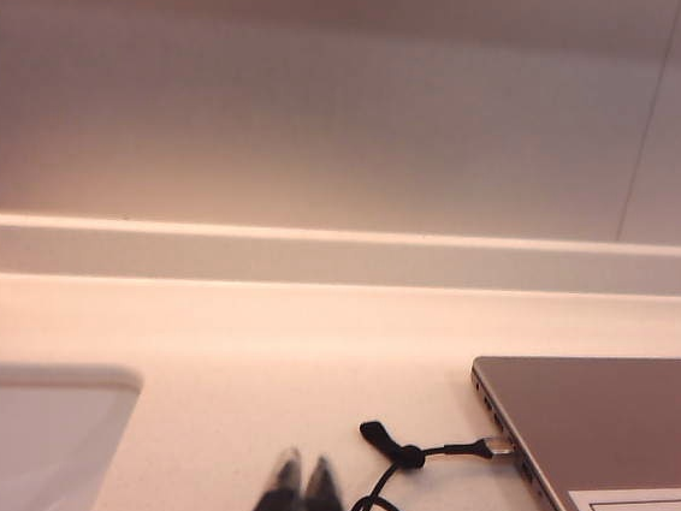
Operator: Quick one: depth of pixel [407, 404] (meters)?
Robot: 0.369 meters.
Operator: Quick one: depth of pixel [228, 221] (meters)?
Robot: 0.529 meters.
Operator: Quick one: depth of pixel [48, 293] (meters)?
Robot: 0.489 meters.
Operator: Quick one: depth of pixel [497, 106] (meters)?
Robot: 0.509 meters.
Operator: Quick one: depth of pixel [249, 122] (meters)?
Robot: 0.495 meters.
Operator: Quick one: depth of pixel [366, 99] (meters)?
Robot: 0.496 meters.
